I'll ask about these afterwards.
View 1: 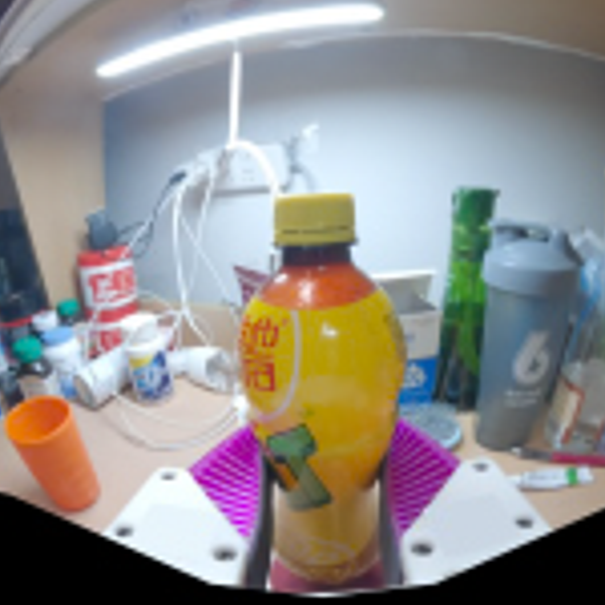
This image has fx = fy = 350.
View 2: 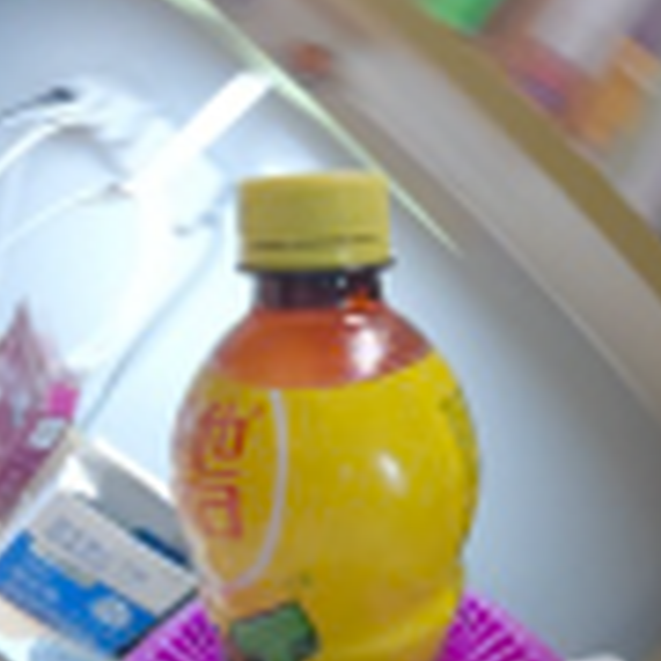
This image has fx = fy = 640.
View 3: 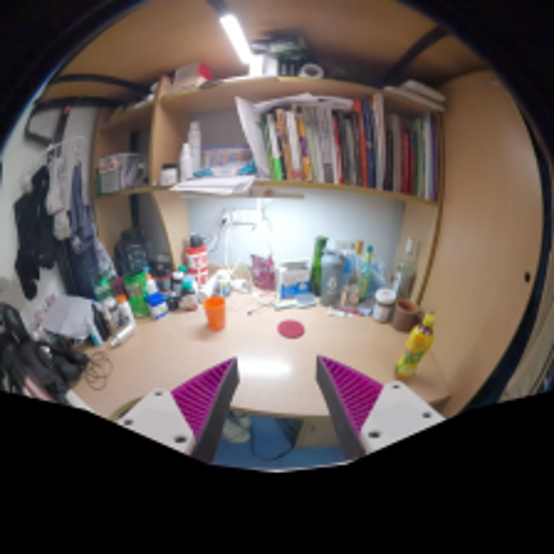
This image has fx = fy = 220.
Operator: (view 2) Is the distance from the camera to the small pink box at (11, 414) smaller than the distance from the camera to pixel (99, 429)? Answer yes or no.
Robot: yes
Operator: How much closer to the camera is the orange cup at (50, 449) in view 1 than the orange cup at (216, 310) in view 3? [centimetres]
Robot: 44.8 cm
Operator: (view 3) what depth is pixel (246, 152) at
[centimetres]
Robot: around 78.1 cm
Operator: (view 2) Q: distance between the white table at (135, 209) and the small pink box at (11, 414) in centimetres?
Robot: around 26.3 cm
